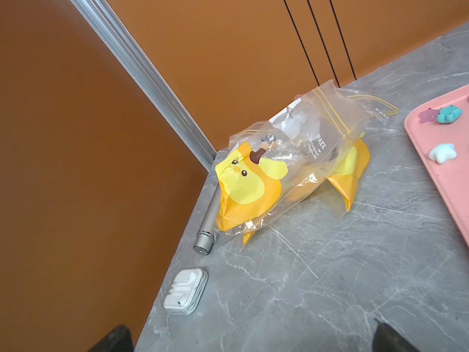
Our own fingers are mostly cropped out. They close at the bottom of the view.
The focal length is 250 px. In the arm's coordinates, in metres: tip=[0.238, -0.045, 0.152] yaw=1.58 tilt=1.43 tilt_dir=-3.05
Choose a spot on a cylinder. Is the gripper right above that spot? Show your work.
Cylinder: pixel (207, 232)
Spot straight below the gripper: below the image
Offset right in the image ≈ -0.148 m
Offset up in the image ≈ 0.235 m
Image right, in the arm's axes = (cos(yaw), sin(yaw)) = (cos(1.58), sin(1.58)) = (-0.009, 1.000)
Image up, in the arm's axes = (-sin(yaw), cos(yaw)) = (-1.000, -0.009)
Move = offset right × image right + offset up × image up = -0.148 × (-0.009, 1.000) + 0.235 × (-1.000, -0.009) = (-0.234, -0.150) m
Target = tip + move = (0.238, -0.045) + (-0.234, -0.150) = (0.004, -0.195) m
Distance to move = √((-0.234)² + (-0.150)²) = 0.278 m
Lined up (within 0.02 m)? 0.278 ≥ 0.02, so no
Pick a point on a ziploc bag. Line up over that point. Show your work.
Ziploc bag: pixel (293, 159)
Spot straight below the gripper: below the image
Offset right in the image ≈ 0.019 m
Offset up in the image ≈ 0.227 m
Image right, in the arm's axes = (cos(yaw), sin(yaw)) = (cos(1.58), sin(1.58)) = (-0.009, 1.000)
Image up, in the arm's axes = (-sin(yaw), cos(yaw)) = (-1.000, -0.009)
Move = offset right × image right + offset up × image up = 0.019 × (-0.009, 1.000) + 0.227 × (-1.000, -0.009) = (-0.227, 0.017) m
Target = tip + move = (0.238, -0.045) + (-0.227, 0.017) = (0.011, -0.028) m
Distance to move = √((-0.227)² + 0.017²) = 0.228 m
Lined up already (within 0.02 m)? 0.228 ≥ 0.02, so no
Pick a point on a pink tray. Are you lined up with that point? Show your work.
Pink tray: pixel (463, 208)
Spot straight below the gripper: below the image
Offset right in the image ≈ 0.143 m
Offset up in the image ≈ 0.125 m
Image right, in the arm's axes = (cos(yaw), sin(yaw)) = (cos(1.58), sin(1.58)) = (-0.009, 1.000)
Image up, in the arm's axes = (-sin(yaw), cos(yaw)) = (-1.000, -0.009)
Move = offset right × image right + offset up × image up = 0.143 × (-0.009, 1.000) + 0.125 × (-1.000, -0.009) = (-0.126, 0.142) m
Target = tip + move = (0.238, -0.045) + (-0.126, 0.142) = (0.112, 0.097) m
Distance to move = √((-0.126)² + 0.142²) = 0.190 m
Lined up (within 0.02 m)? 0.190 ≥ 0.02, so no
